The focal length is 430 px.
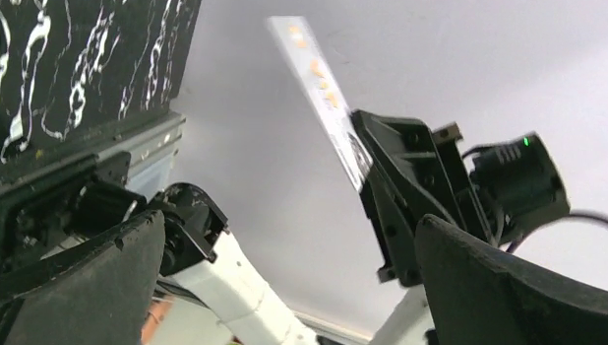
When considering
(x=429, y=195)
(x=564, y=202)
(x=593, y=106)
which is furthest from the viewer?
(x=593, y=106)

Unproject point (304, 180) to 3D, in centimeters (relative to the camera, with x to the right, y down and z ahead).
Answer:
(0.0, 1.4, 71.6)

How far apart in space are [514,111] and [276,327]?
45.5 centimetres

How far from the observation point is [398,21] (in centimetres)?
61.4

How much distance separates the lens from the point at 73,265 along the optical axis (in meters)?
0.092

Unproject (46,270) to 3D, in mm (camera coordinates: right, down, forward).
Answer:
(-55, 21, 89)

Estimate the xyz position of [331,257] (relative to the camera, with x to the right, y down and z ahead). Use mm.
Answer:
(47, 151, 759)

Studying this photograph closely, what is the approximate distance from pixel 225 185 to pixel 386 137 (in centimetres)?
52.9

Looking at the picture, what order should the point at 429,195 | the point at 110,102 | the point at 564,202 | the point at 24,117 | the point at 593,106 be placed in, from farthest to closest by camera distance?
the point at 593,106, the point at 110,102, the point at 564,202, the point at 24,117, the point at 429,195

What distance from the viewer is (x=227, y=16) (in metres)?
0.638

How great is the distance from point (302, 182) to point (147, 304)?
0.588 metres

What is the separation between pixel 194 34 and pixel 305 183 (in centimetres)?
29.6

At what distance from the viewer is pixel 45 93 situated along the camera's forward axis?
0.332m

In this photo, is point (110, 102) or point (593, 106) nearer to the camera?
point (110, 102)

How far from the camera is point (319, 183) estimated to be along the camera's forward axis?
2.343 feet

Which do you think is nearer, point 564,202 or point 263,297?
point 564,202

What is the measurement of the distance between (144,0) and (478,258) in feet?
1.456

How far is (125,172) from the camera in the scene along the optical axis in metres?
0.529

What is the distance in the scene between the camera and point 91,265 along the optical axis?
9.6 centimetres

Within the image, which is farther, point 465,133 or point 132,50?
point 465,133

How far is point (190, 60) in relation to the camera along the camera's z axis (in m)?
0.669

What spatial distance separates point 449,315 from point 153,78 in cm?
50.3

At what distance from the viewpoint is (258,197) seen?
73.9cm
